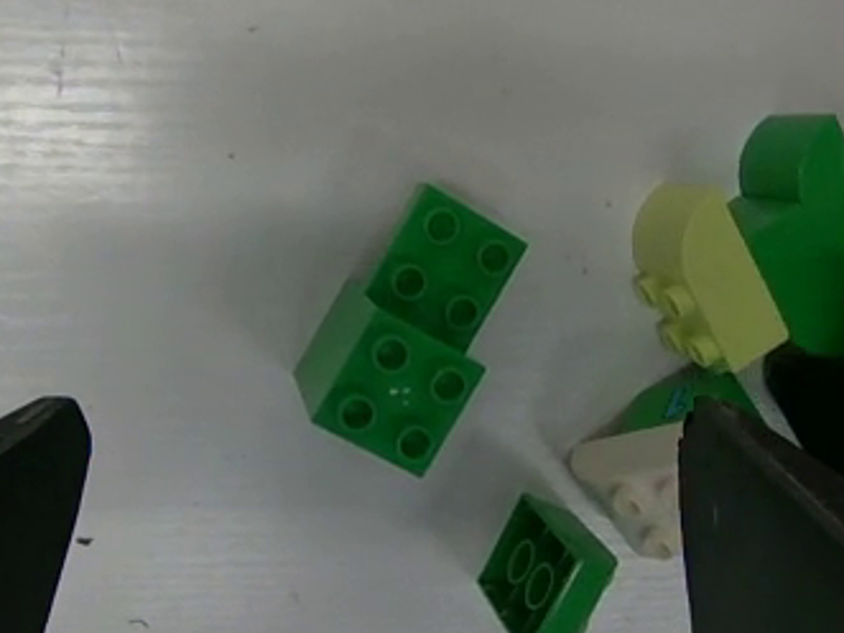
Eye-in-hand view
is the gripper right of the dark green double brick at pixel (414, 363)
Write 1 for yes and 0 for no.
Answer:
0
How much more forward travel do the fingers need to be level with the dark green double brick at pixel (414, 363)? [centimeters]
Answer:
6.0 cm.
